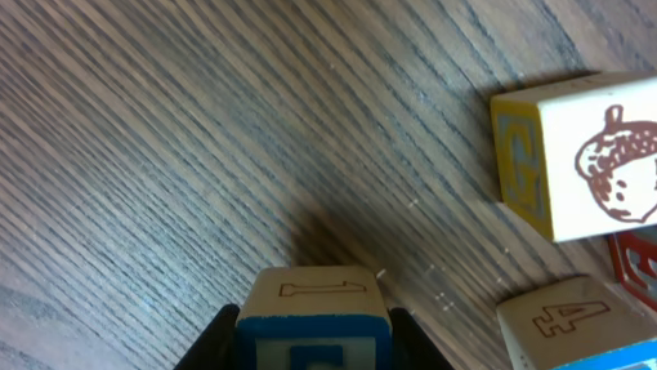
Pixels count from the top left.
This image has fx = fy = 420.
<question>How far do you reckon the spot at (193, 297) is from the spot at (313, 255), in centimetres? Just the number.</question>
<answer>3.9</answer>
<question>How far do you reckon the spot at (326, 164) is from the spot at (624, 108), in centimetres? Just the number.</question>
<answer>6.8</answer>
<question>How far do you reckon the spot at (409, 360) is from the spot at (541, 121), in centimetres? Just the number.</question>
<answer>5.2</answer>
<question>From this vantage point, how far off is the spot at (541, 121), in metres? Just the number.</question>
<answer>0.081</answer>
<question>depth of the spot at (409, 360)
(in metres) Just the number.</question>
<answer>0.072</answer>
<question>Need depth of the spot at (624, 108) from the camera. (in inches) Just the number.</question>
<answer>3.1</answer>
